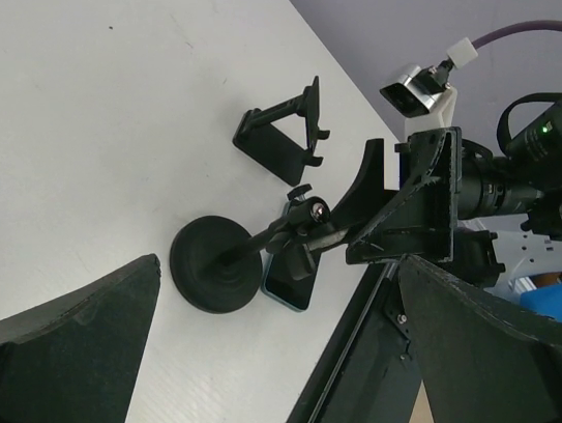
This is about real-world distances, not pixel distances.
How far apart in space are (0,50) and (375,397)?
58.4 cm

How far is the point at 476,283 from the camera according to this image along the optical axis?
544 mm

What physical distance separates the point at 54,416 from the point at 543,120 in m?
0.354

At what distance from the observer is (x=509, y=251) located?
1.772ft

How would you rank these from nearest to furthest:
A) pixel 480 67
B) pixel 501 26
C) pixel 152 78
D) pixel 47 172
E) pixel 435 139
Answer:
pixel 435 139 < pixel 47 172 < pixel 152 78 < pixel 501 26 < pixel 480 67

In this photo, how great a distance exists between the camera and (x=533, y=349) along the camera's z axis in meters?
0.068

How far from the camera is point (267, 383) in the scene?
0.448 metres

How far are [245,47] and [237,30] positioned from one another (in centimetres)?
3.0

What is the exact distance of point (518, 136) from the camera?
13.19 inches

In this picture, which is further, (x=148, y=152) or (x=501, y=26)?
(x=501, y=26)

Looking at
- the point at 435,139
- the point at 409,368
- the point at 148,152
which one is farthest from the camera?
the point at 409,368

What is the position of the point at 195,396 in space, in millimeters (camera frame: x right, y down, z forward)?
(-85, 182, 395)

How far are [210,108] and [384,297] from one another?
370 millimetres

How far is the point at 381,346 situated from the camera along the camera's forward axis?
56.7 centimetres

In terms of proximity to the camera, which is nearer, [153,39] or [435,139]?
[435,139]

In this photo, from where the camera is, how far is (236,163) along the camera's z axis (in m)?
0.537

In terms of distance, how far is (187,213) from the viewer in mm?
466

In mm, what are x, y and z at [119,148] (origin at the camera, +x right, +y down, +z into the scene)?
(-176, -68, 443)

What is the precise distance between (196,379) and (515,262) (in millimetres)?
430

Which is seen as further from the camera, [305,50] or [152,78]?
[305,50]

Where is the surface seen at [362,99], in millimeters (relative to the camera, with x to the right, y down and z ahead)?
(159, -218, 789)

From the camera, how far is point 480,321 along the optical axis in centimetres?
8.6

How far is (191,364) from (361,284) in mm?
288
